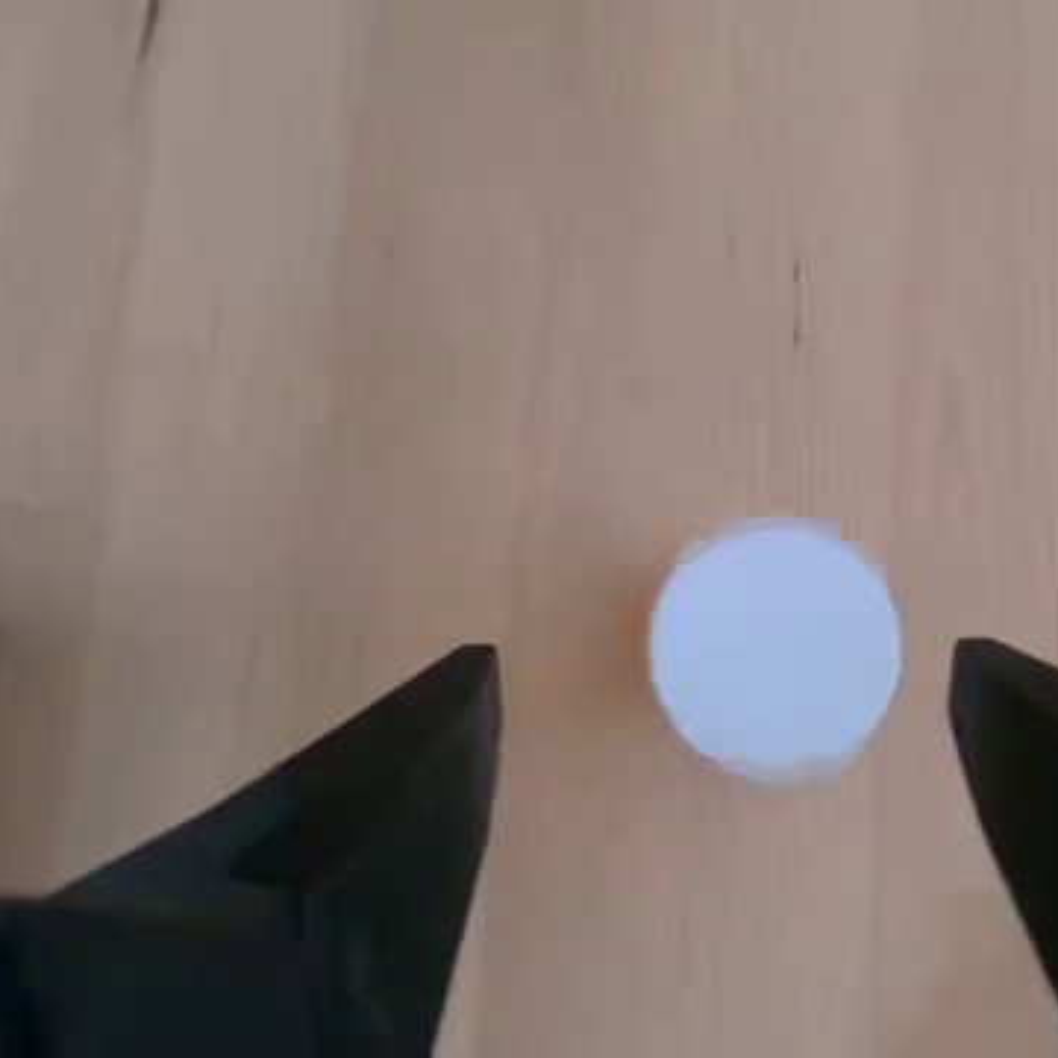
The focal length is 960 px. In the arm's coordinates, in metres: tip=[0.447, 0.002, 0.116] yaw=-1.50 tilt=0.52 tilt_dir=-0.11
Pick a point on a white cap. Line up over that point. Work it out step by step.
White cap: at (777, 648)
Where the gripper would land: (678, 677)
Gap right in the picture: about 0.017 m
Gap up in the picture: about 0.005 m
Picture right, in the arm's axes = (cos(yaw), sin(yaw)) = (cos(-1.50), sin(-1.50)) = (0.071, -0.997)
Picture up, in the arm's axes = (-sin(yaw), cos(yaw)) = (0.997, 0.071)
Move = gap right * picture right + gap up * picture up = 0.017 * (0.071, -0.997) + 0.005 * (0.997, 0.071) = (0.006, -0.017) m
Goal = tip + move = (0.447, 0.002) + (0.006, -0.017) = (0.453, -0.015) m
Length of the move = sqrt(0.006^2 + (-0.017)^2) = 0.018 m
Lined up before moving (within 0.02 m)? 0.018 < 0.02, so yes
